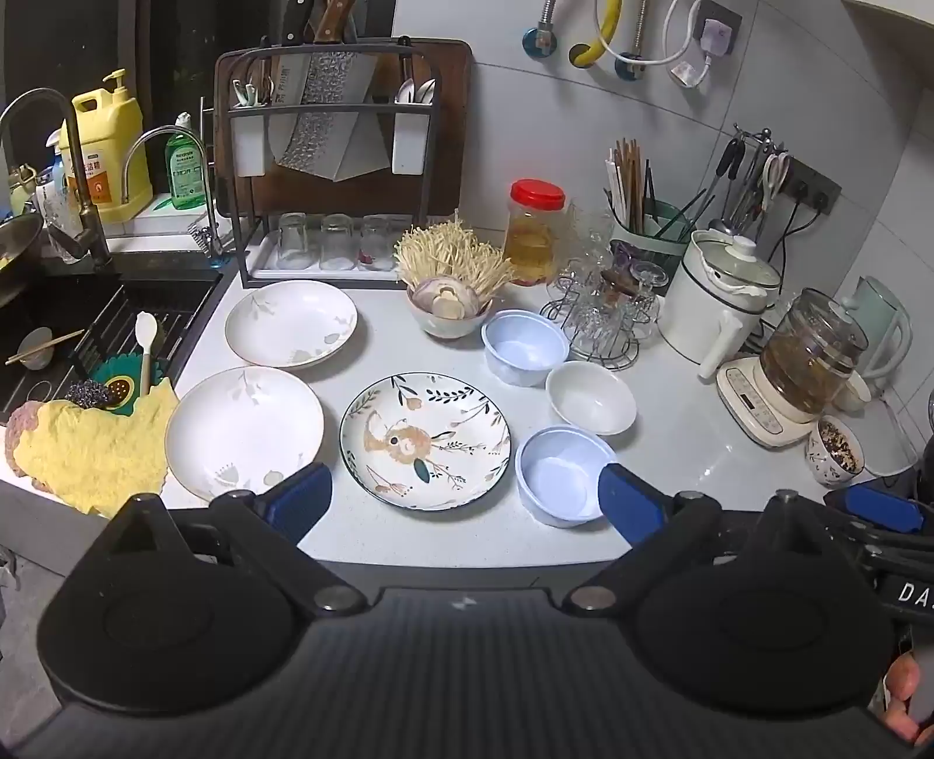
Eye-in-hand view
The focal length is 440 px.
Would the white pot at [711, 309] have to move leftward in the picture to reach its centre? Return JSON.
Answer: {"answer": "yes"}
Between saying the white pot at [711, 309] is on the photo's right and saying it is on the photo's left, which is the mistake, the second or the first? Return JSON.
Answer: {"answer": "the second"}
